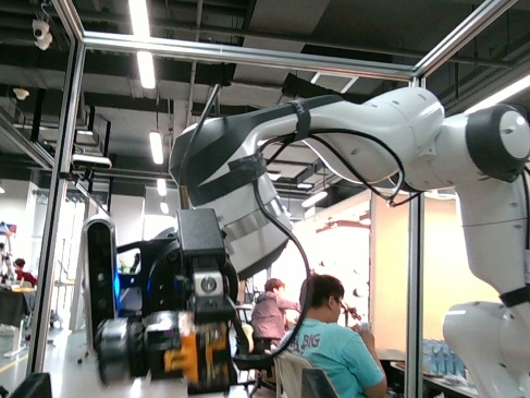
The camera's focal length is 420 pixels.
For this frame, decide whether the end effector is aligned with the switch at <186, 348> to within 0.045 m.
yes

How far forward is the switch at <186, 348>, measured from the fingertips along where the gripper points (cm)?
10.5

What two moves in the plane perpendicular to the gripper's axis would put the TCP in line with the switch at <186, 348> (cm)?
0.2 to the left, 3.1 down

